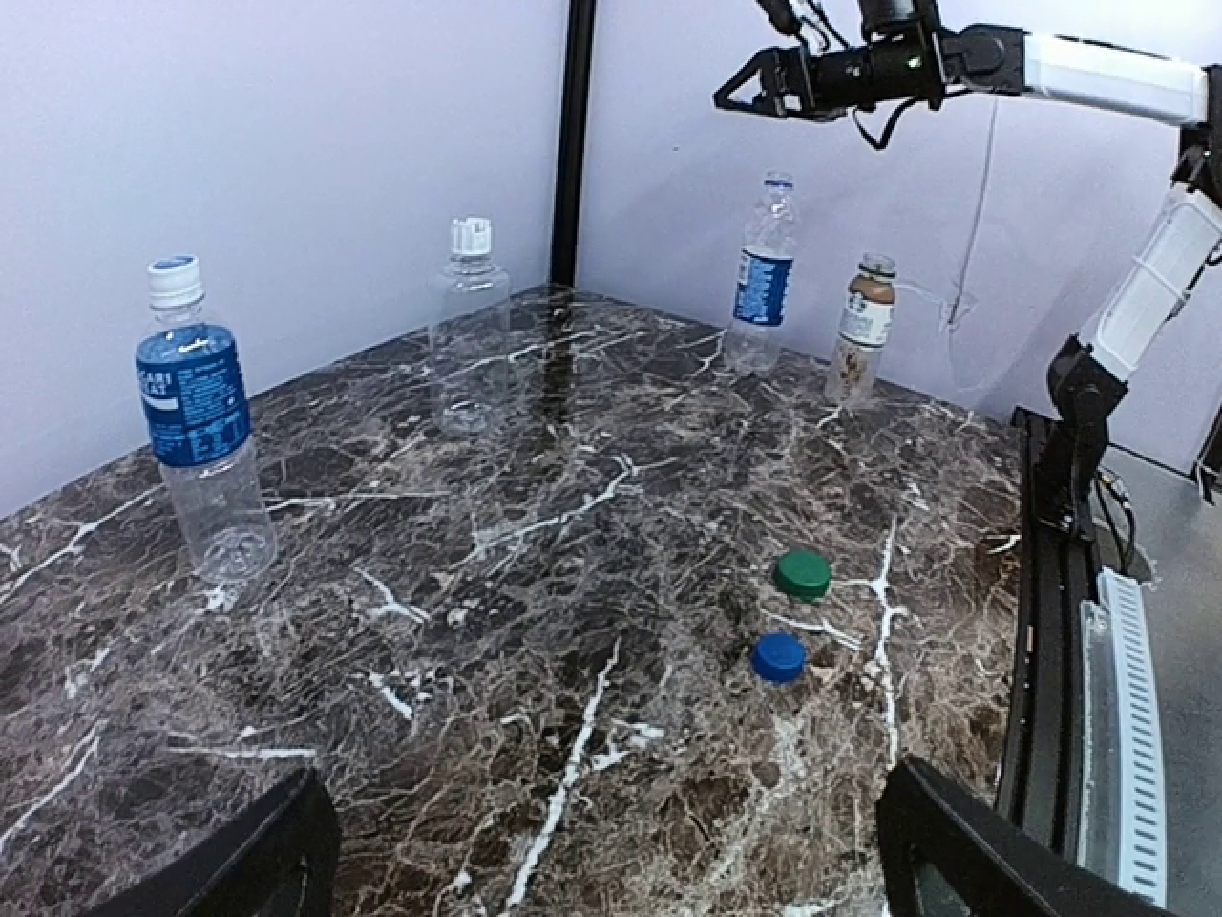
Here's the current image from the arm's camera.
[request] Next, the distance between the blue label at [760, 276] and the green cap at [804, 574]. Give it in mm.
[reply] 366 millimeters
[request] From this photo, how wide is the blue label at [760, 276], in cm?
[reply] 5.2 centimeters
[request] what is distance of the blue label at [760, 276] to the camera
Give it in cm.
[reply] 66.6 centimeters
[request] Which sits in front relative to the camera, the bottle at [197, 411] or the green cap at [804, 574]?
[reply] The bottle
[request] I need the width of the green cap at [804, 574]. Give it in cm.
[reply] 4.0 centimeters
